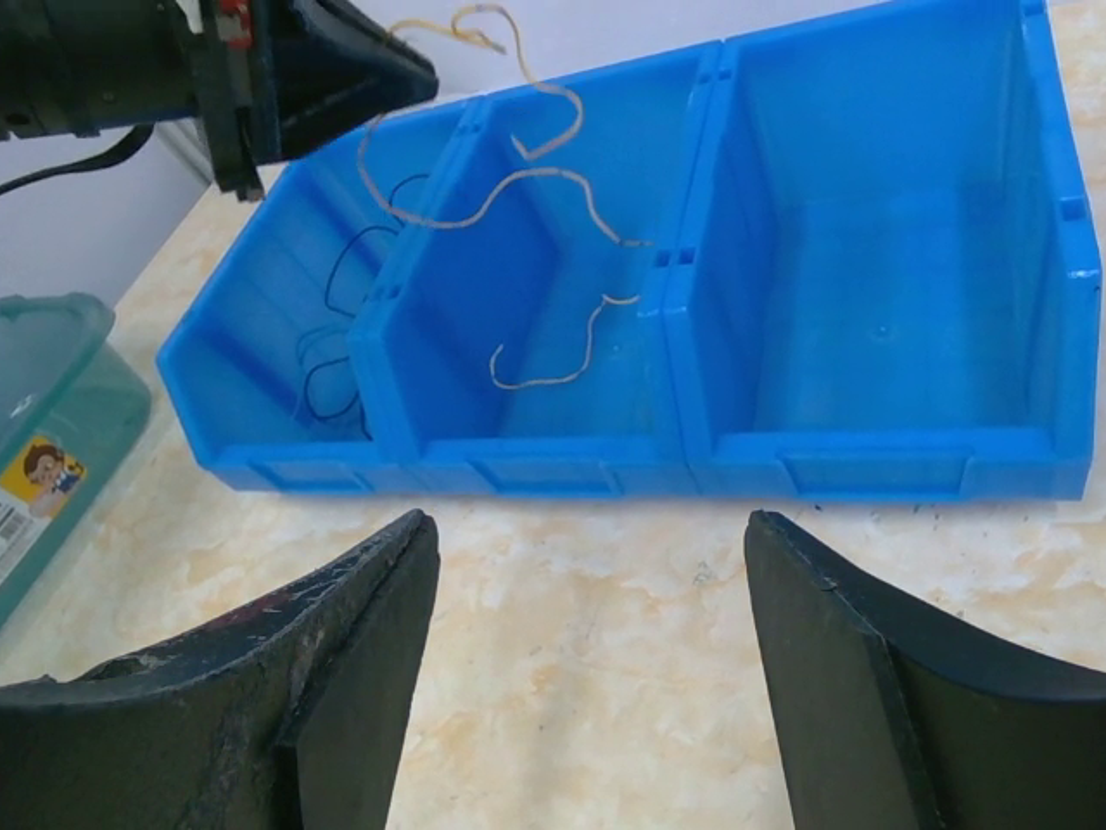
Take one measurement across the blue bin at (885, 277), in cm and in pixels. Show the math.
Physical size ≈ 15.1 cm
Edges: (680, 250), (1096, 250)
Apparent size = 1096 − 680 = 416 px
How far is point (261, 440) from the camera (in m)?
0.470
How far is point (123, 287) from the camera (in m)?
0.788
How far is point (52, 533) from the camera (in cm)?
52.0
